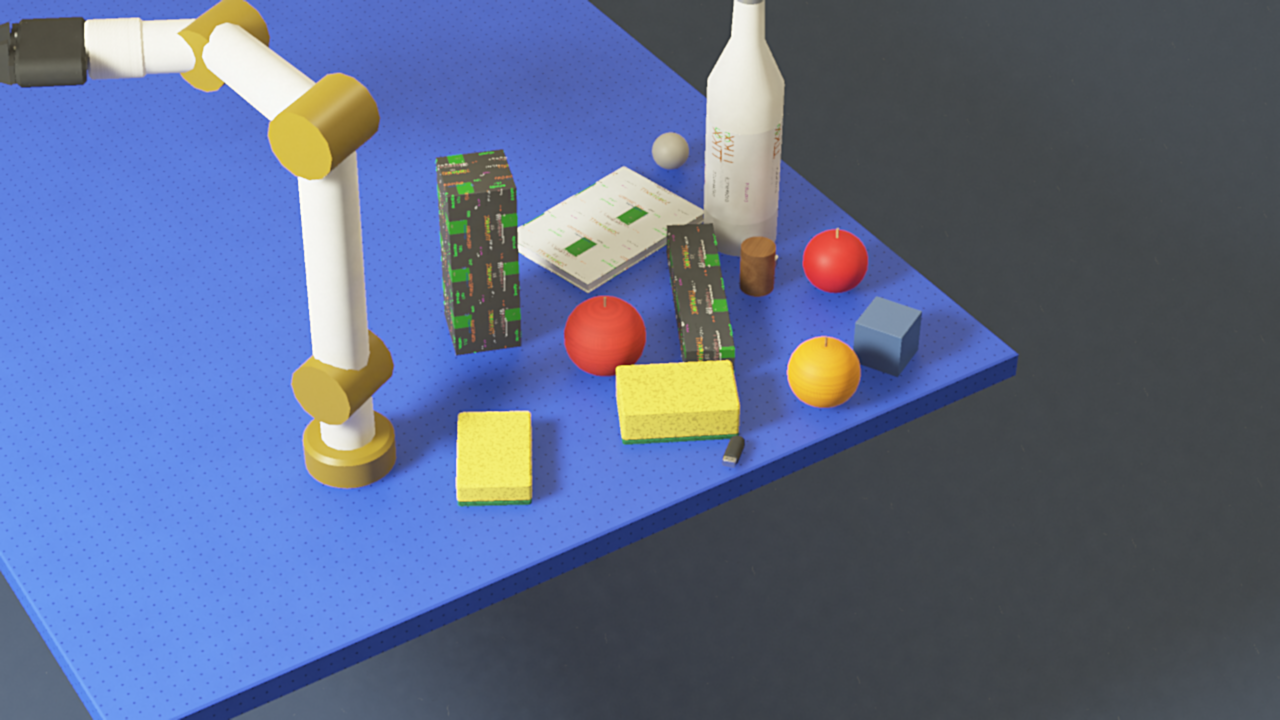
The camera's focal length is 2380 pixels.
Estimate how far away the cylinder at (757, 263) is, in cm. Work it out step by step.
Real span ≈ 6.0 cm
Edge pixels: (756, 296), (758, 236)
Apparent span = sqrt((758 - 756)^2 + (296 - 236)^2) = 60 px
Distance = focal length * real span / apparent span = 2380 * 6.0 / 60 = 238.0 cm
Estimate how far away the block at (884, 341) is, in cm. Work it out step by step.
Real span ≈ 6.8 cm
Edge pixels: (875, 369), (897, 303)
Apparent span = sqrt((897 - 875)^2 + (369 - 303)^2) = 70 px
Distance = focal length * real span / apparent span = 2380 * 6.8 / 70 = 231.2 cm
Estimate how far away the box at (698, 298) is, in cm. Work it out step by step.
Real span ≈ 5.1 cm
Edge pixels: (674, 302), (725, 295)
Apparent span = sqrt((725 - 674)^2 + (302 - 295)^2) = 51 px
Distance = focal length * real span / apparent span = 2380 * 5.1 / 51 = 238.0 cm
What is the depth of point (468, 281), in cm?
226.5
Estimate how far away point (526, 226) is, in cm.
246.8
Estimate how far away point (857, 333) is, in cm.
229.2
